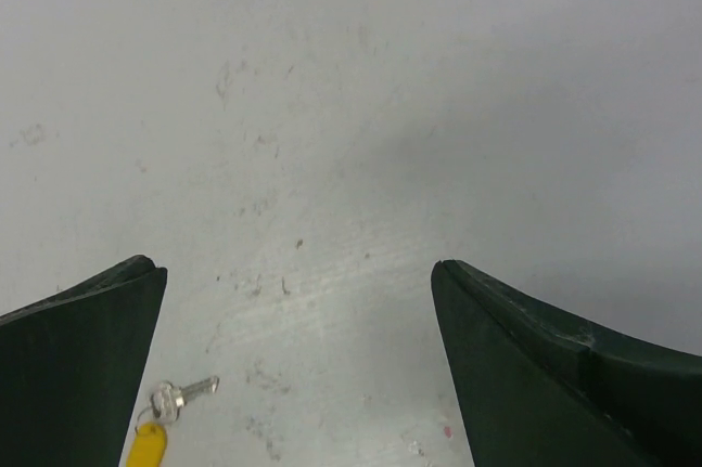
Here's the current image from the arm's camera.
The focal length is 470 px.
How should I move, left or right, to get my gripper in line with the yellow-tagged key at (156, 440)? It's left for the yellow-tagged key at (156, 440).
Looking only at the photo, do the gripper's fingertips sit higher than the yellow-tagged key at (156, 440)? Yes.
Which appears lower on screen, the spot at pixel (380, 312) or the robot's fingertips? In the frame, the spot at pixel (380, 312) appears lower than the robot's fingertips.
